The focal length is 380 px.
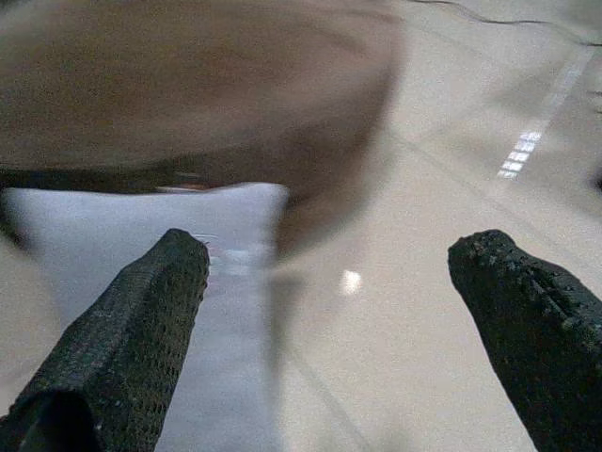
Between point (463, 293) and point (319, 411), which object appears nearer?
point (463, 293)

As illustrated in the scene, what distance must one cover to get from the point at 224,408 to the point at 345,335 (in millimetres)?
277

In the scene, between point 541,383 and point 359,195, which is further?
point 359,195

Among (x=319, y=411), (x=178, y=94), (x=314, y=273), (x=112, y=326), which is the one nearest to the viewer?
(x=112, y=326)

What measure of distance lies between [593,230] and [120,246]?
3.079 ft

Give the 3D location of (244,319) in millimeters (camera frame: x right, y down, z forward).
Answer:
(-63, 109, 436)

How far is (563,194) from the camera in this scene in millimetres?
891

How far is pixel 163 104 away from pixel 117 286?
0.388 m

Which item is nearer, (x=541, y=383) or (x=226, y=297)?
(x=541, y=383)

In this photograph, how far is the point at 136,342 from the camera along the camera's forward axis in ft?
0.211

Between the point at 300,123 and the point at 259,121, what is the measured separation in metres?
0.056

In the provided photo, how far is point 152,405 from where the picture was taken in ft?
0.225

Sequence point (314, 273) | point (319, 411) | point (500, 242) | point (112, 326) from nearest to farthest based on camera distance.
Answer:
point (112, 326)
point (500, 242)
point (319, 411)
point (314, 273)

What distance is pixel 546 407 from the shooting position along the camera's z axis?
7.0cm

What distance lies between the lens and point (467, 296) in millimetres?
96

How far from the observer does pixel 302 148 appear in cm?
49.6

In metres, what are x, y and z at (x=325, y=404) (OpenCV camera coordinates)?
(0.042, 0.281, 0.596)

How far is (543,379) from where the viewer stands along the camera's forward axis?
7.0 centimetres

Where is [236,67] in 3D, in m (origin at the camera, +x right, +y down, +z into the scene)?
(-0.073, -0.184, 0.446)

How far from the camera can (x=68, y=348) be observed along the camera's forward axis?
0.060 m

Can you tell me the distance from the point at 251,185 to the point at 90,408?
0.395m

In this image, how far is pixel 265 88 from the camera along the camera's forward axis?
44.4 centimetres

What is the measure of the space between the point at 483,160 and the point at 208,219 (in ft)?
2.626
